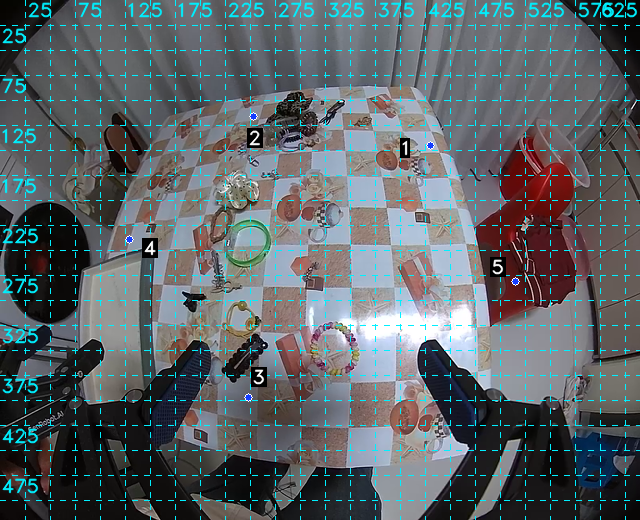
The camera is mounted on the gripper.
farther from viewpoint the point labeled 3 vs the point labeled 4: The point labeled 4.
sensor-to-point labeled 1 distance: 411 millimetres.
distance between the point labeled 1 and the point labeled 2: 409 millimetres.
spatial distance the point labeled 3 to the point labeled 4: 402 millimetres.
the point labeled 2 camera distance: 495 millimetres.
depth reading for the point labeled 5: 604 millimetres.
